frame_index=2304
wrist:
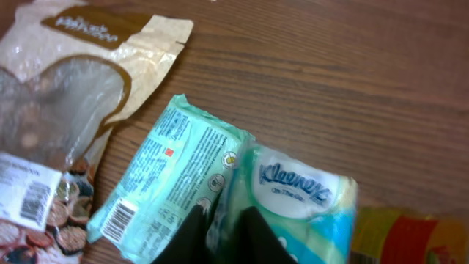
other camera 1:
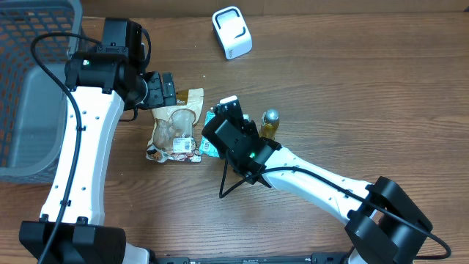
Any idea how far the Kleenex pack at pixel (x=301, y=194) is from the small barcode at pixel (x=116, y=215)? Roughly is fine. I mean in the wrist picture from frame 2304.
About 13 centimeters
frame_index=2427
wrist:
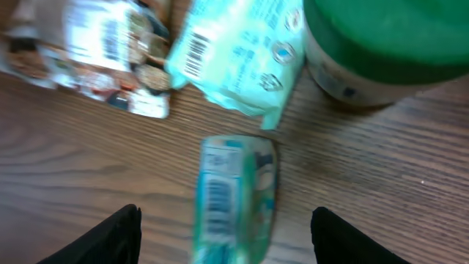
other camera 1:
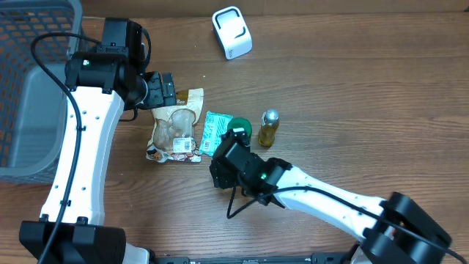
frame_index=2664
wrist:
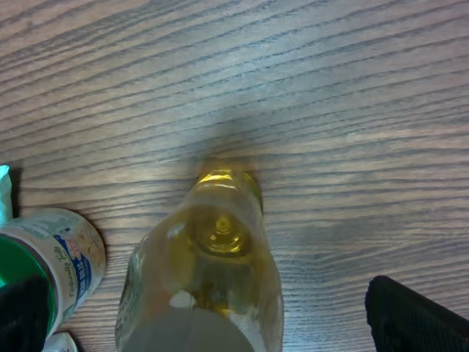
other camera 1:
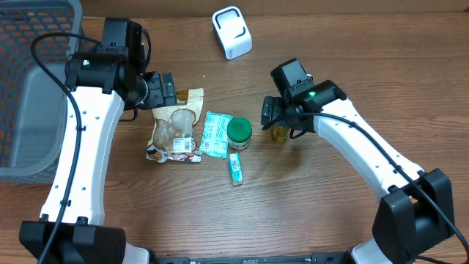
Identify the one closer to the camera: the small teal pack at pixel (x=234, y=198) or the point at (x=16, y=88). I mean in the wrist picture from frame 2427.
The small teal pack at pixel (x=234, y=198)
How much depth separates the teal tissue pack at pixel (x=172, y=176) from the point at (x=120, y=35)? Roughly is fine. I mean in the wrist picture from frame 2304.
About 3 centimeters
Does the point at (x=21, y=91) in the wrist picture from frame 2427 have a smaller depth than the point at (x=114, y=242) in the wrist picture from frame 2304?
No
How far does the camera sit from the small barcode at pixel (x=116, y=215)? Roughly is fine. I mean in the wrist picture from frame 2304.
About 16 centimeters
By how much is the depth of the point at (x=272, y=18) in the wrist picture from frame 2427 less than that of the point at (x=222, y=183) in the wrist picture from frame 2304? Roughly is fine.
5 centimeters
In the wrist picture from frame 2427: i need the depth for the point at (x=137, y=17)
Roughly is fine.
About 14 centimeters
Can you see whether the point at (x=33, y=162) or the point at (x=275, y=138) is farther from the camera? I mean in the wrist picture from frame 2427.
The point at (x=33, y=162)
